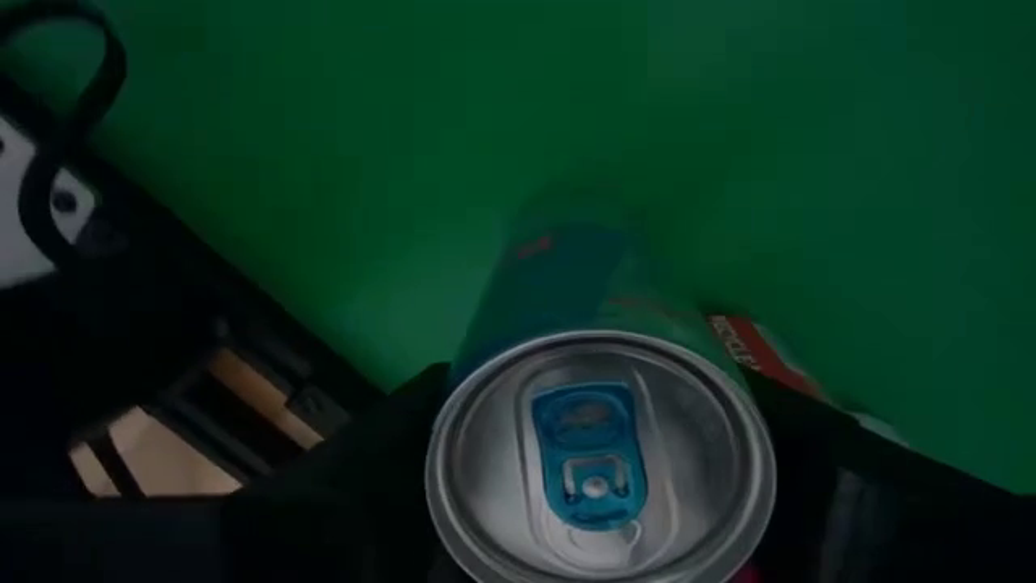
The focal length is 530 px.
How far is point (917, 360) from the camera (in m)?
0.201
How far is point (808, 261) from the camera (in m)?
0.191
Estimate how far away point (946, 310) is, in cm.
19.4
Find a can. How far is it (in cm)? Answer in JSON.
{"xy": [602, 470], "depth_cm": 7.6}
